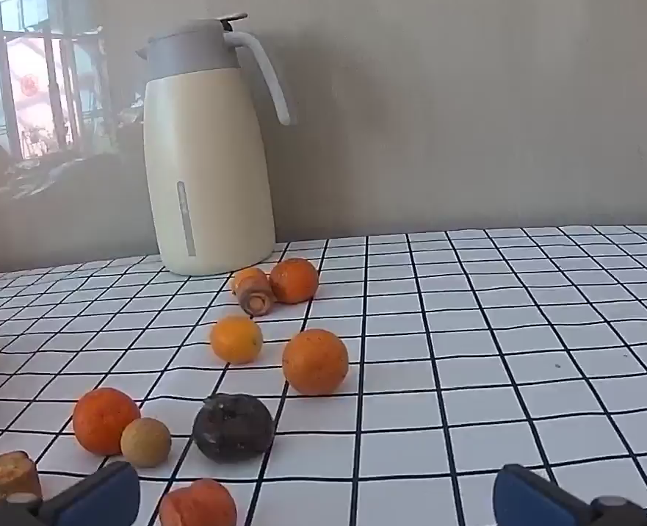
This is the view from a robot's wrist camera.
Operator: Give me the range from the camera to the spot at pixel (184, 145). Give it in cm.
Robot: about 54.3 centimeters
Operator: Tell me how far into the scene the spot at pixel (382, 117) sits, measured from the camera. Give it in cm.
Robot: about 65.2 centimeters
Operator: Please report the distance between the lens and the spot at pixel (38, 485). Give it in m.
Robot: about 0.242 meters
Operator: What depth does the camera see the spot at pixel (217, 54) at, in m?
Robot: about 0.536 meters
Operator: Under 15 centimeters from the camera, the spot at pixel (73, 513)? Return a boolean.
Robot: true
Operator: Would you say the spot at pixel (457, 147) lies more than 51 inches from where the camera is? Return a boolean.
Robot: false
